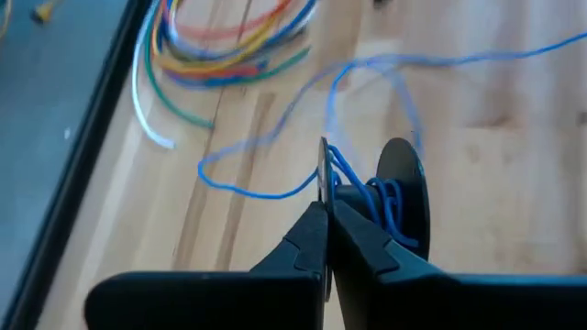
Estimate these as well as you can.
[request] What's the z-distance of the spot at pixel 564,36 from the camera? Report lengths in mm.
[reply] 225 mm
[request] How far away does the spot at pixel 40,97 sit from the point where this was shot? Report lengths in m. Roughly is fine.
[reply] 1.65 m
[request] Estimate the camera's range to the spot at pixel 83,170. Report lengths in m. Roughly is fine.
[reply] 0.33 m
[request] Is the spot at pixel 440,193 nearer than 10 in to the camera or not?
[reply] yes
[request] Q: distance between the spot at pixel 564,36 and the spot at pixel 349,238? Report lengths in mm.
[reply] 271 mm
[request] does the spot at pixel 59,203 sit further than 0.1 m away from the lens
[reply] yes
